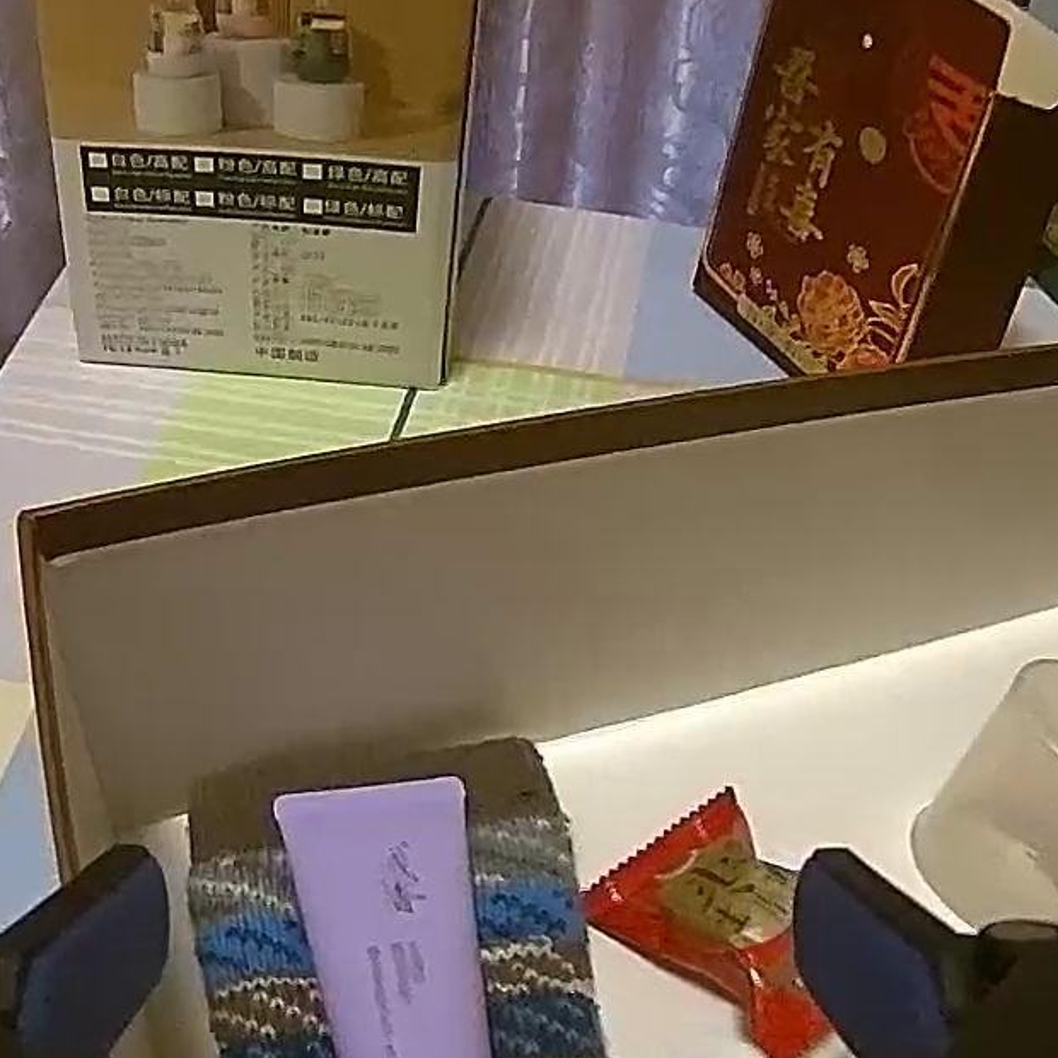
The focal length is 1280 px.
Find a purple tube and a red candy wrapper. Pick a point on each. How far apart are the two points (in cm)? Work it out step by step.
Purple tube: at (391, 980), depth ≈ 25.8 cm
Red candy wrapper: at (707, 903), depth ≈ 28.5 cm
Gap in the image plane ≈ 7.2 cm
Depth gap = 28.5 − 25.8 = 2.7 cm
Distance = √(gap in the image plane² + depth gap²) = √(7.2² + 2.7²) = 7.7 cm
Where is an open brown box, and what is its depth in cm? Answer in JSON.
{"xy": [622, 570], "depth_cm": 29.8}
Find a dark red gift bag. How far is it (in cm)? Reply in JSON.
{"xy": [877, 161], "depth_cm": 38.6}
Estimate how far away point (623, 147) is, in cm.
136.0
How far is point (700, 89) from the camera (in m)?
1.254
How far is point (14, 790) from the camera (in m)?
0.321
